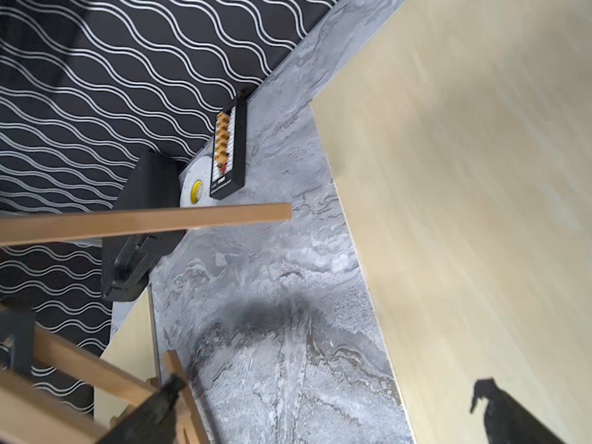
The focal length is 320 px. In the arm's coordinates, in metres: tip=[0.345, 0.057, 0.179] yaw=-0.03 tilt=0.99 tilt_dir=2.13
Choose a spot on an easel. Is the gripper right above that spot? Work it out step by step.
Easel: at (52, 435)
Where the gripper would land: (489, 370)
Gap right in the image ≈ -0.130 m
Gap up in the image ≈ -0.021 m
Image right, in the arm's axes = (cos(yaw), sin(yaw)) = (cos(-0.03), sin(-0.03)) = (1.000, -0.030)
Image up, in the arm's axes = (-sin(yaw), cos(yaw)) = (0.030, 1.000)
Move = gap right * image right + gap up * image up = -0.130 * (1.000, -0.030) + (-0.021) * (0.030, 1.000) = (-0.131, -0.017) m
Target = tip + move = (0.345, 0.057) + (-0.131, -0.017) = (0.214, 0.040) m
Length of the move = sqrt((-0.131)^2 + (-0.017)^2) = 0.132 m
Lined up (within 0.02 m)? 0.132 >= 0.02, so no
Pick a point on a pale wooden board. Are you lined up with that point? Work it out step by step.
Pale wooden board: at (560, 121)
Where the gripper would land: (489, 370)
Gap right in the image ≈ 0.066 m
Gap up in the image ≈ 0.155 m
Image right, in the arm's axes = (cos(yaw), sin(yaw)) = (cos(-0.03), sin(-0.03)) = (1.000, -0.030)
Image up, in the arm's axes = (-sin(yaw), cos(yaw)) = (0.030, 1.000)
Move = gap right * image right + gap up * image up = 0.066 * (1.000, -0.030) + 0.155 * (0.030, 1.000) = (0.071, 0.153) m
Target = tip + move = (0.345, 0.057) + (0.071, 0.153) = (0.416, 0.210) m
Length of the move = sqrt(0.071^2 + 0.153^2) = 0.169 m
Lined up (within 0.02 m)? 0.169 >= 0.02, so no
